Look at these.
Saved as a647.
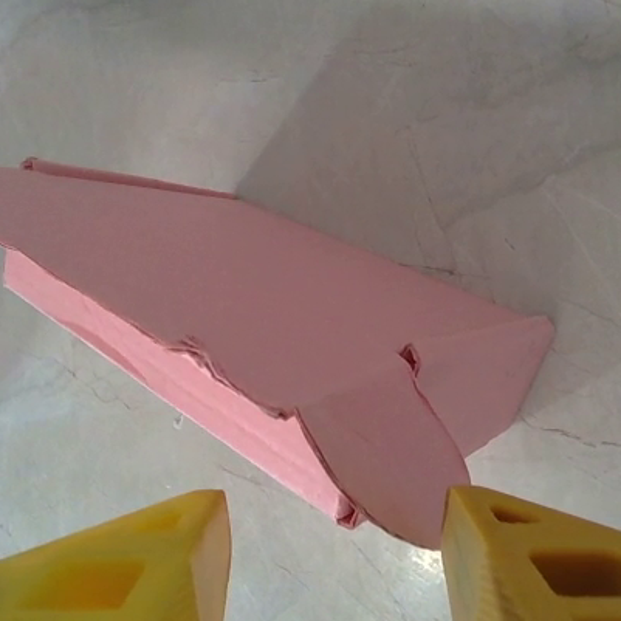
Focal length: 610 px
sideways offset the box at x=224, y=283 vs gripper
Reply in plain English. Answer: Just about 1.0 inches to the left.
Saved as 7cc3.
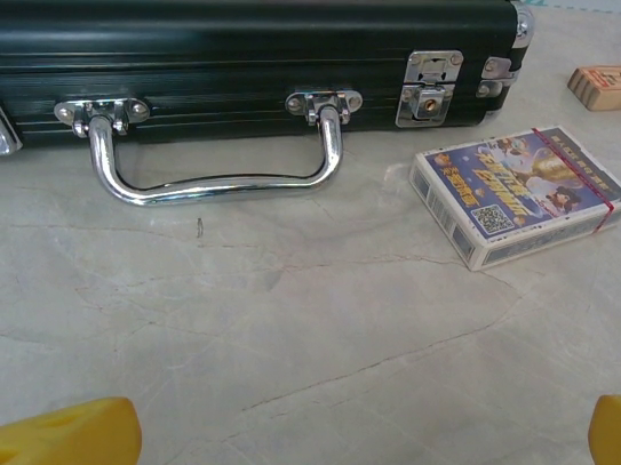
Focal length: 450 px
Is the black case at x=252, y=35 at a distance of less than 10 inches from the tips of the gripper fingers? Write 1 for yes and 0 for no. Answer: 1
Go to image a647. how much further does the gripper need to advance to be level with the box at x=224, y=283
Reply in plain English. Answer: 2.4 inches ahead.
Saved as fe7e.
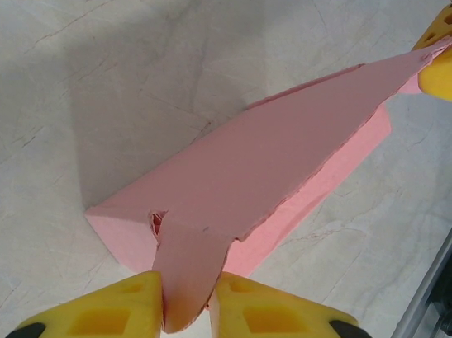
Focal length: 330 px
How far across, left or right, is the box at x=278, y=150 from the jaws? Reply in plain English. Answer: 1.4 inches to the right to line up with the box at x=278, y=150.
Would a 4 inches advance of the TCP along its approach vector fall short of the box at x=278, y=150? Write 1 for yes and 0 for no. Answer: 0
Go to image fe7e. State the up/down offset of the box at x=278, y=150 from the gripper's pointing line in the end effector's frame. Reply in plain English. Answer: Nudge it 1.0 inches up.
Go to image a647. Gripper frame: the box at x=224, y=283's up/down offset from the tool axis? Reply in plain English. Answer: 0.5 inches up.
